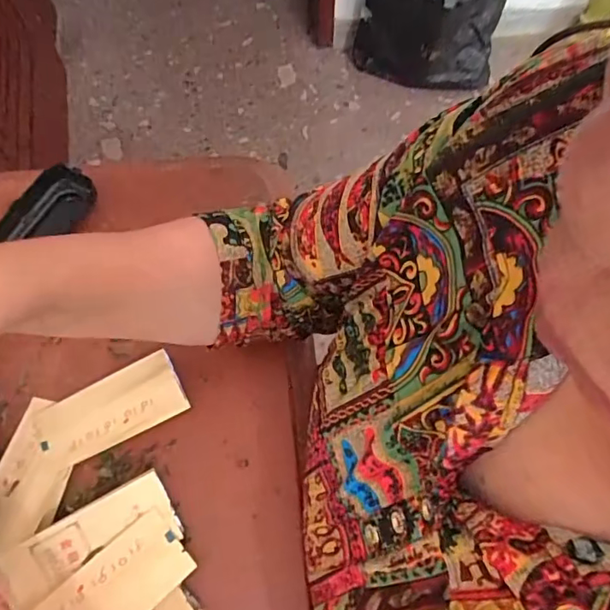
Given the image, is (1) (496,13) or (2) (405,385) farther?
(1) (496,13)

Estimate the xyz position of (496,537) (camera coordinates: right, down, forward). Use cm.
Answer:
(7.1, 8.6, 19.6)

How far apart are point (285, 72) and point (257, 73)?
0.286 feet

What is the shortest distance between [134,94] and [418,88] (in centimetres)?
78.9

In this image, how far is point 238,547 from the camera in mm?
395

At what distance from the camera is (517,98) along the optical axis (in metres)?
0.23

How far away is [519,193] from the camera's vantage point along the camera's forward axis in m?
0.22

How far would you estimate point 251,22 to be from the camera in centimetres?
156.4

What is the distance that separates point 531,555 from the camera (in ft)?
0.60

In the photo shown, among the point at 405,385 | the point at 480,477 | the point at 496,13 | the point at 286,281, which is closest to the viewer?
the point at 480,477

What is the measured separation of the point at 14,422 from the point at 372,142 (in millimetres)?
1187

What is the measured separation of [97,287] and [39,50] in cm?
136.9

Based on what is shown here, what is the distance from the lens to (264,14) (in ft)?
5.25

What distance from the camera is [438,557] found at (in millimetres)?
247

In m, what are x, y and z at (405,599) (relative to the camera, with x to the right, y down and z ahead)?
(0.049, 0.143, 0.259)

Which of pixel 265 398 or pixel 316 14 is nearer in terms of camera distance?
pixel 265 398

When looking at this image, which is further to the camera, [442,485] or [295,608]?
[295,608]

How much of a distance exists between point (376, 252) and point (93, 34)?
1.56 m

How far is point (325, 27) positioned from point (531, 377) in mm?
1589

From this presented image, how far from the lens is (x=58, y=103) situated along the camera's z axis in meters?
1.50

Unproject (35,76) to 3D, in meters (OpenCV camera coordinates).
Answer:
(-0.702, -0.596, 1.394)

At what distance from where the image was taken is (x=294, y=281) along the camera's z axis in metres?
0.36

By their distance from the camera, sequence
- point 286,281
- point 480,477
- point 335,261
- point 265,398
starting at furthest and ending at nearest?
point 265,398, point 286,281, point 335,261, point 480,477
